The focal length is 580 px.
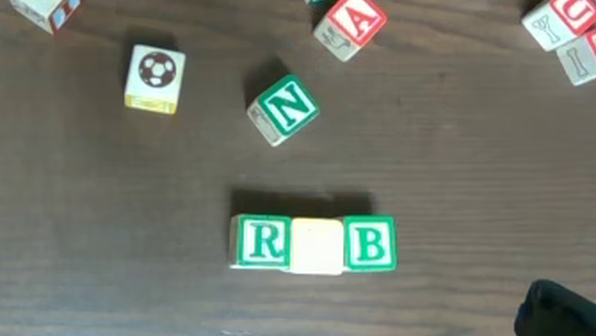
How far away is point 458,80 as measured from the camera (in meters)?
0.403

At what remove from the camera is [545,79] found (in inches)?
16.62

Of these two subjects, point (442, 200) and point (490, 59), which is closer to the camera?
point (442, 200)

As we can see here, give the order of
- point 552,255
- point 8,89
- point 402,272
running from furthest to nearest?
point 552,255, point 402,272, point 8,89

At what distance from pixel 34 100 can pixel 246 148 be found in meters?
0.130

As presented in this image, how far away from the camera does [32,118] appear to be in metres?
0.324

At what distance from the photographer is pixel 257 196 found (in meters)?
0.354

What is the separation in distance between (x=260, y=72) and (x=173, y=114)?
0.063m

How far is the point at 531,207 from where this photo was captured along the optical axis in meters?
0.403

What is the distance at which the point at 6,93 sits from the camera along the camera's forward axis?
32.2cm

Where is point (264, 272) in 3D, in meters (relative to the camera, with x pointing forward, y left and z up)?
(0.349, 0.021, -0.061)

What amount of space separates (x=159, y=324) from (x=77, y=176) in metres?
0.096

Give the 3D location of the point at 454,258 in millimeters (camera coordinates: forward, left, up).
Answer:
(383, -97, -56)

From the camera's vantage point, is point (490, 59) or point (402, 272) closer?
point (402, 272)

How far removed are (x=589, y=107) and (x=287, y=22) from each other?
0.224 m

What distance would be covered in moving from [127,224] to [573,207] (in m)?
0.294

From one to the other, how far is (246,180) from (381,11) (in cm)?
13.5

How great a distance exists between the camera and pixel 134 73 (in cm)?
31.4

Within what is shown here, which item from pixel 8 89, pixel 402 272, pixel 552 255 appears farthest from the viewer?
pixel 552 255

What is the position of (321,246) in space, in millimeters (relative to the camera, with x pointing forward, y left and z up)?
(329, -12, -43)

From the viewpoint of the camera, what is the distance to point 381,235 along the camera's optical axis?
0.340 meters

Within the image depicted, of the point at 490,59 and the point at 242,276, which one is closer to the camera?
the point at 242,276

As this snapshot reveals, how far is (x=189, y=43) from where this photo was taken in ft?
1.169
